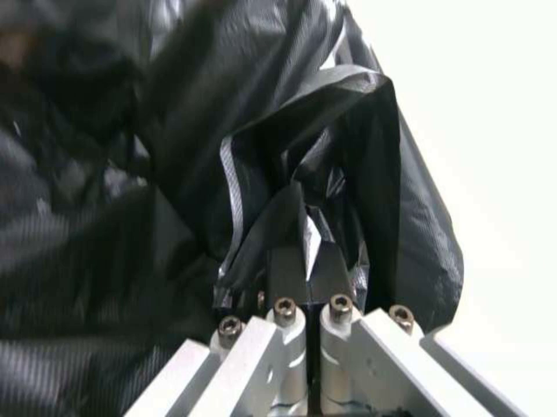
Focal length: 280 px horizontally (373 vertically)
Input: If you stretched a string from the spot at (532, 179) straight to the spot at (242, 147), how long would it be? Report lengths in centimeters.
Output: 23.4 centimetres.
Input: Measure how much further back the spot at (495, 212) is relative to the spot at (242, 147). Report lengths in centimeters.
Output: 9.9 centimetres.
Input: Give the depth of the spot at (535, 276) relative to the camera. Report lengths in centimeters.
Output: 22.3 centimetres.
